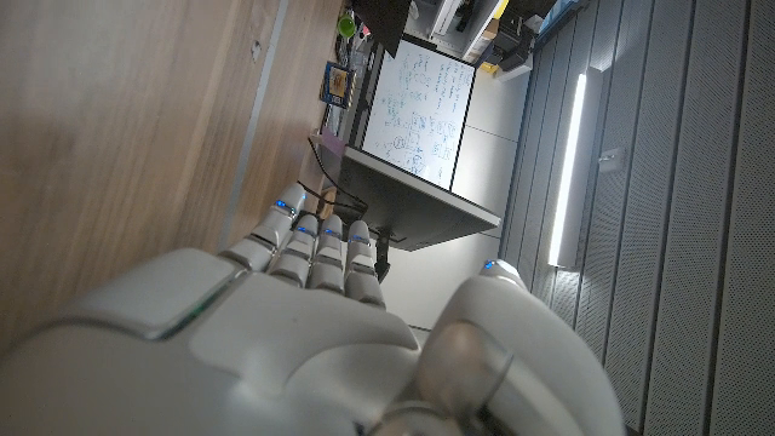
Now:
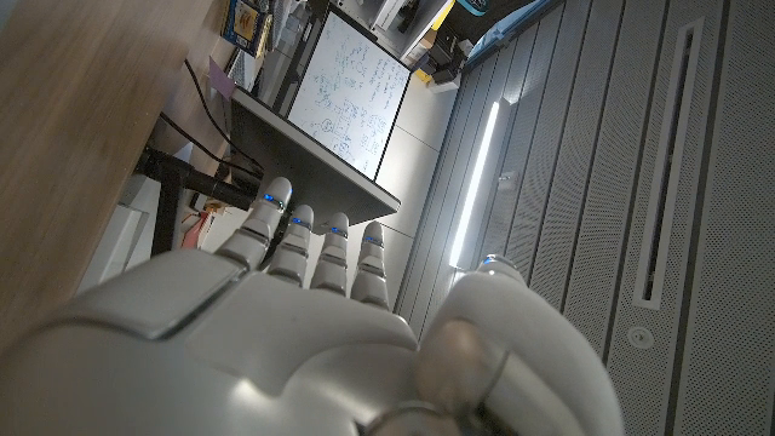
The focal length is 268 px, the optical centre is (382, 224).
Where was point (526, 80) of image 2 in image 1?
[619, 38]
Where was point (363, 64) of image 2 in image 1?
[426, 75]
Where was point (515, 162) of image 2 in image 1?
[618, 137]
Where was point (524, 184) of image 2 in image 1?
[636, 161]
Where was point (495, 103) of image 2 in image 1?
[581, 74]
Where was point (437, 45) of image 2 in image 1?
[502, 32]
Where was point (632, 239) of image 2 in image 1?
out of view
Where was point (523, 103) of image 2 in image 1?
[619, 66]
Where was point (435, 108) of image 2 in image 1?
[506, 97]
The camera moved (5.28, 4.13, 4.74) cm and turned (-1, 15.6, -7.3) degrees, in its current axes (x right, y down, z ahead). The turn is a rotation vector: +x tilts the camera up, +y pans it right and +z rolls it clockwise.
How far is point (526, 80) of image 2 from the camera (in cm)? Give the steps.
Same point in image 1: (619, 38)
Lens distortion: small, but non-square pixels can throw off triangulation
Estimated depth ≈ 198.5 cm
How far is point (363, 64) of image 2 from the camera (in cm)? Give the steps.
Same point in image 1: (426, 75)
Lens distortion: small, but non-square pixels can throw off triangulation
Estimated depth ≈ 210.1 cm
